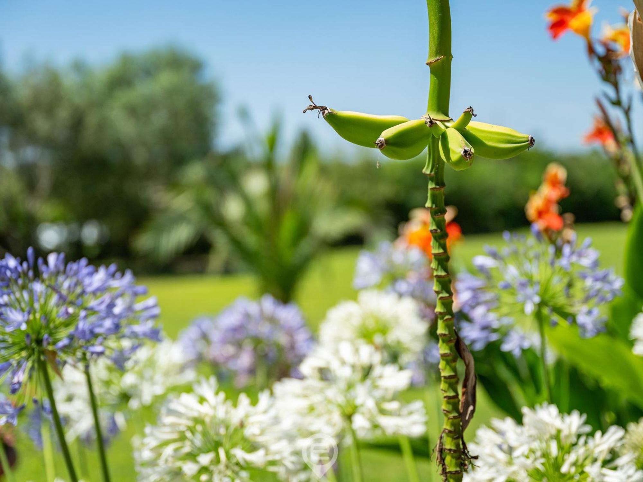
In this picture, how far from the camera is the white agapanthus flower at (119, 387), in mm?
Looks like 1284 mm.
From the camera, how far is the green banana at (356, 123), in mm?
806 mm from the camera.
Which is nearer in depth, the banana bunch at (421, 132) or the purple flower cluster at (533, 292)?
The closer one is the banana bunch.
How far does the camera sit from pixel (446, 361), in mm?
I'd say 824 mm.
